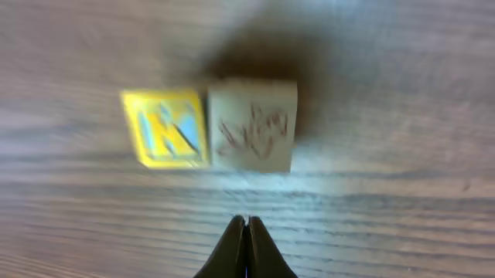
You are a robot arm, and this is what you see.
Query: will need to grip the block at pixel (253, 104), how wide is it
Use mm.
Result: 30 millimetres
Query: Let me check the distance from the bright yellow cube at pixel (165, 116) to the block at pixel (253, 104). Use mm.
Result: 33 millimetres
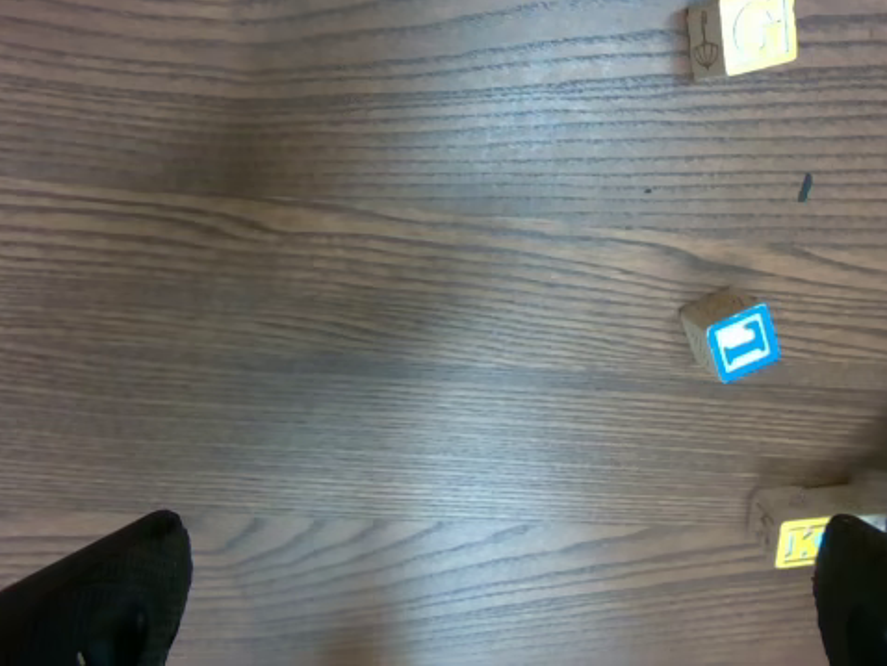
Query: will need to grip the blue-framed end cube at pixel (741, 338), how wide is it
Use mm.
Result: 31 millimetres
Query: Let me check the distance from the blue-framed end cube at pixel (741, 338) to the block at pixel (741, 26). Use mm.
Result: 130 millimetres
